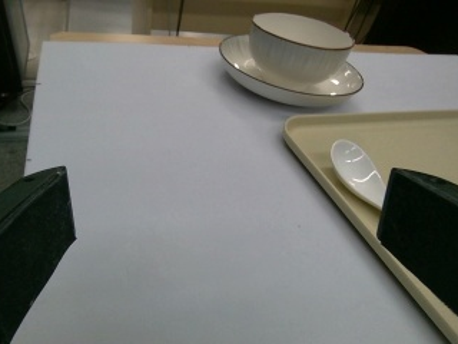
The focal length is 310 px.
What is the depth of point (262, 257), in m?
0.201
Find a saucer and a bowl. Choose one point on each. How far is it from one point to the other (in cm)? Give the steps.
Saucer: at (304, 96), depth ≈ 32.3 cm
Bowl: at (299, 46), depth ≈ 31.0 cm
Offset across the image ≈ 4.8 cm
Depth offset = 32.3 − 31.0 = 1.3 cm
Straight-line distance = √(offset across the image² + depth offset²) = √(4.8² + 1.3²) = 5.0 cm
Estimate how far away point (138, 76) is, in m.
0.369
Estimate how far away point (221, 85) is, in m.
0.380
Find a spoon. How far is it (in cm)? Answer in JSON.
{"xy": [358, 175], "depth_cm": 25.4}
